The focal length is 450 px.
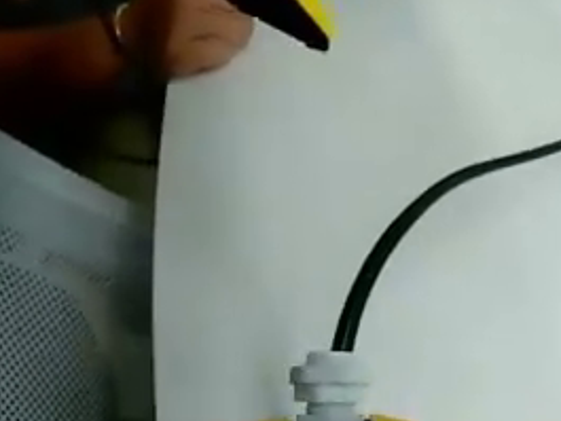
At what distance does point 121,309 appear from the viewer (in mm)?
252

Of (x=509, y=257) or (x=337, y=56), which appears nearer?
(x=509, y=257)

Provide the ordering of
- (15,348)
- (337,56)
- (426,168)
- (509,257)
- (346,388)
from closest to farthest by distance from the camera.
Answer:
(346,388) < (15,348) < (509,257) < (426,168) < (337,56)

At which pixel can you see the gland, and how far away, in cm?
(331, 403), 11.0 cm

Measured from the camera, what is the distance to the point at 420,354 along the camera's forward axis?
8.15 inches

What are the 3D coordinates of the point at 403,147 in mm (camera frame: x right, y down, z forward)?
(74, -38, 262)

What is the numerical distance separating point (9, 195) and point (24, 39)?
0.204 metres

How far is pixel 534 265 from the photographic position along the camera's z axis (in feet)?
0.712

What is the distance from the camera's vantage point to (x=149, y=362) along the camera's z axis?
25.3cm

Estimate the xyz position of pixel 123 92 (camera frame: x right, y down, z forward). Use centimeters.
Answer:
(-12.2, -9.1, 32.2)

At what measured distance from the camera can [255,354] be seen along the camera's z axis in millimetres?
219

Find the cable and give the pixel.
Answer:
[411, 212]

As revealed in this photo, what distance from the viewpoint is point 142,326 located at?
25.8cm

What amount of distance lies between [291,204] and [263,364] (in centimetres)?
9.1

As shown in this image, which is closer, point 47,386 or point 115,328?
point 47,386

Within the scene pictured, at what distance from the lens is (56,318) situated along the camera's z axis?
21.9 cm

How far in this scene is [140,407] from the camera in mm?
234

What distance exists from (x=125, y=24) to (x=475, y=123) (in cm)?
25.9

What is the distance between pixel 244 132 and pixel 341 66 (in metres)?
0.084
